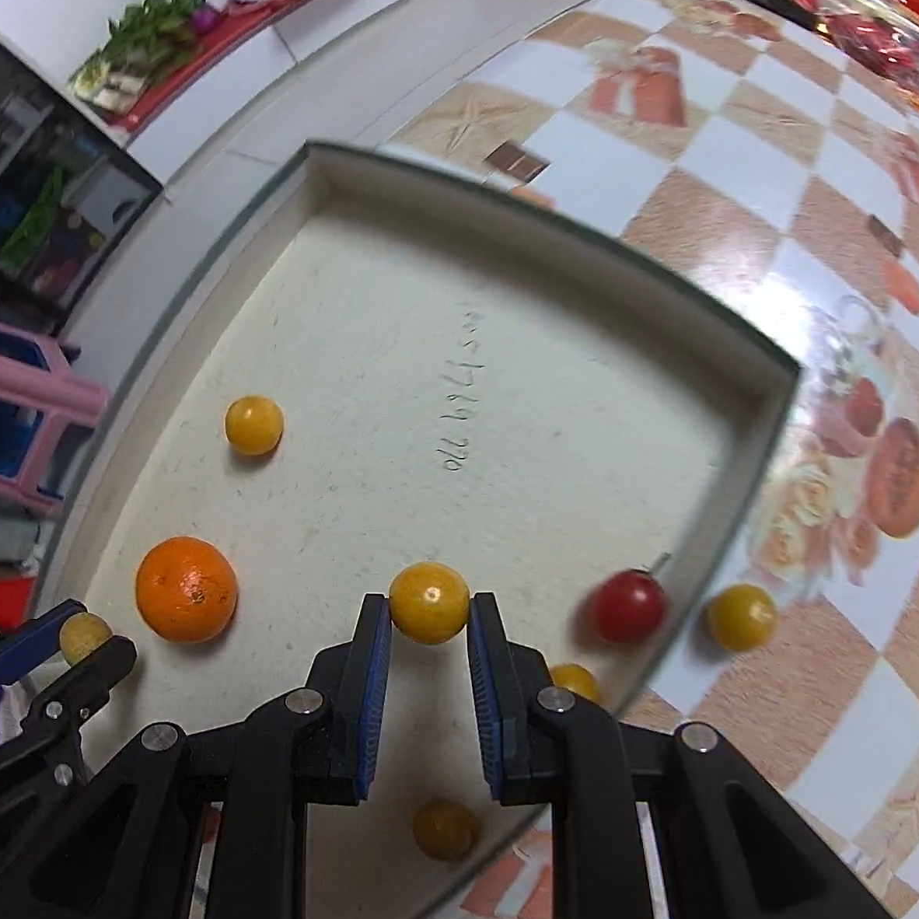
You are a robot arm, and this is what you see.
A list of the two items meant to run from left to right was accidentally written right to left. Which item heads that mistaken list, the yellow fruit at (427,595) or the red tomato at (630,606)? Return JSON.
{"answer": "the red tomato"}

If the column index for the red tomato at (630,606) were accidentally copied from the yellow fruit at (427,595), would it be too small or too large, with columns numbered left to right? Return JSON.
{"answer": "too small"}

